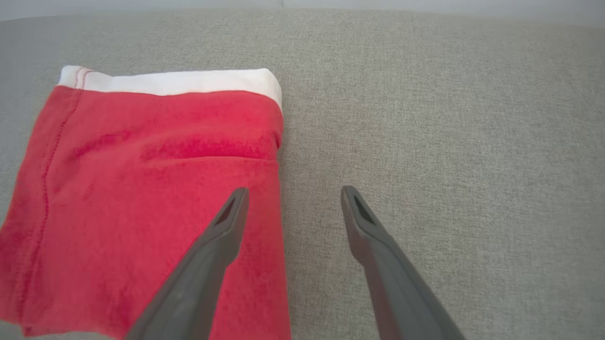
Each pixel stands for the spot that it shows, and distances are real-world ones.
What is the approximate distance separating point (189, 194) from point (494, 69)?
24.0 cm

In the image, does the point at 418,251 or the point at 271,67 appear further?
the point at 271,67

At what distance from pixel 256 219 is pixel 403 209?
0.306ft

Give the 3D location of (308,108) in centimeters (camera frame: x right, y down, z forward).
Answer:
(0.4, -6.2, 18.1)

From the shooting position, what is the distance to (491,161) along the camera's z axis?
0.499 ft

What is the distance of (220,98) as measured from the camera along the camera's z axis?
13.9 centimetres

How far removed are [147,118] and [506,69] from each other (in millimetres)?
264

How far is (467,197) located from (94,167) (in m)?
0.23

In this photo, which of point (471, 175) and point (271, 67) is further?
point (271, 67)

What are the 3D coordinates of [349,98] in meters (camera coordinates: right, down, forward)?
(0.036, -0.070, 0.181)

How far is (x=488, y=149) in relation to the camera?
15.5cm

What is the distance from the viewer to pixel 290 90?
0.621 feet

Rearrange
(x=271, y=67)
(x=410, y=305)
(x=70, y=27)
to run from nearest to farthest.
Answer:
(x=410, y=305) < (x=271, y=67) < (x=70, y=27)

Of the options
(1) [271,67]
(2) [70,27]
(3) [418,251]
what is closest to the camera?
(3) [418,251]

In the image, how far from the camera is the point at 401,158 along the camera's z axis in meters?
0.16

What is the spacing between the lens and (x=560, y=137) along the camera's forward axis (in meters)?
0.15

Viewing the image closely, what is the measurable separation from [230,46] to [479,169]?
0.23 m

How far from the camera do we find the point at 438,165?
155 millimetres

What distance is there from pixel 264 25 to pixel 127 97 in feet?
0.49

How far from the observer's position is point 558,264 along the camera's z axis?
0.426 feet

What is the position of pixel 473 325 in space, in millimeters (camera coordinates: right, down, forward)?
(97, 79, 127)

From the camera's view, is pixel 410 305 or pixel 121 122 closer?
pixel 410 305

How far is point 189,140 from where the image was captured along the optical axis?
12.9 cm
